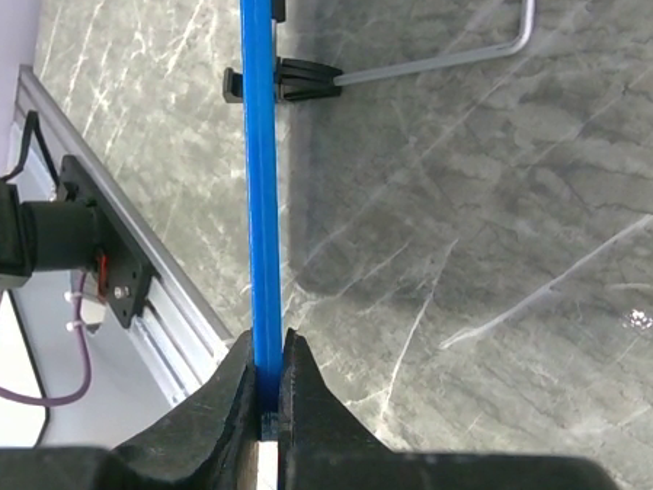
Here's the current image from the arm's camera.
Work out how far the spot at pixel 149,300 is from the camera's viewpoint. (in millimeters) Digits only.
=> 462
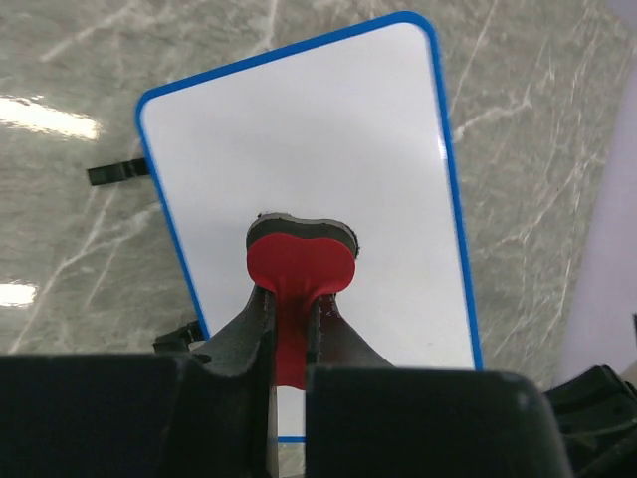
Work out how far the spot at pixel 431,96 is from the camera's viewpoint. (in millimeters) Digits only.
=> 228
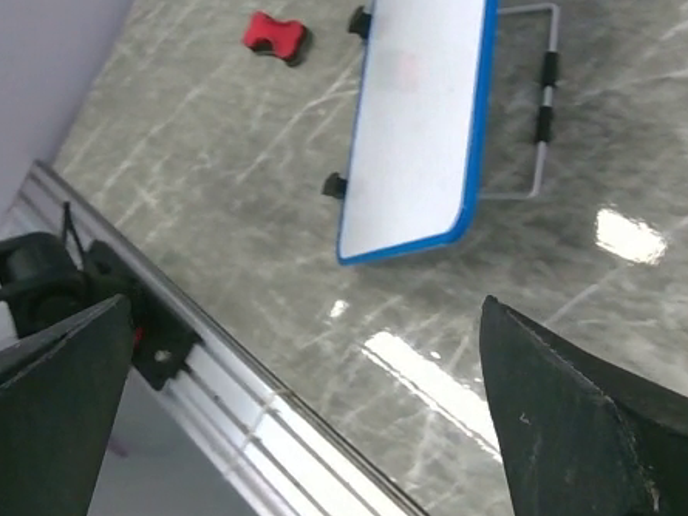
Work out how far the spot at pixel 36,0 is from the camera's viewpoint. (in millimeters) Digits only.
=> 685
